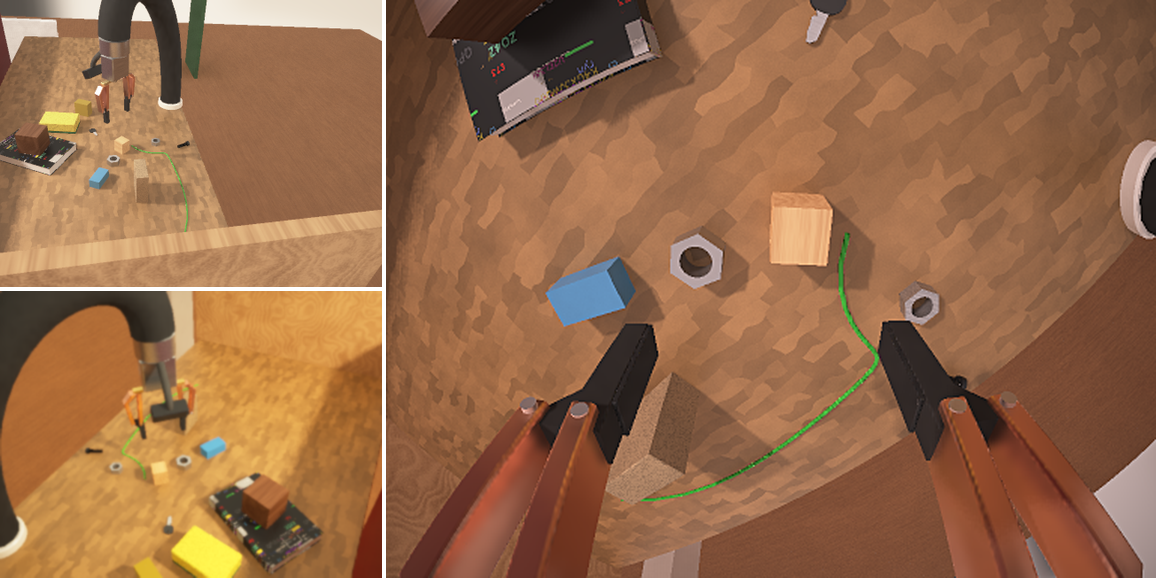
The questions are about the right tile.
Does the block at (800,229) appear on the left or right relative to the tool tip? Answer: right
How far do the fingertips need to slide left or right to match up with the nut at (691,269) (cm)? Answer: left 4.8
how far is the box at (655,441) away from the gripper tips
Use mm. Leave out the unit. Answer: 153
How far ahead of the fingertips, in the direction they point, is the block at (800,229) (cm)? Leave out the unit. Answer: 9.3
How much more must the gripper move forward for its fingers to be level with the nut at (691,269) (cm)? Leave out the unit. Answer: 12.1
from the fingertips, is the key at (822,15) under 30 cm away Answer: yes
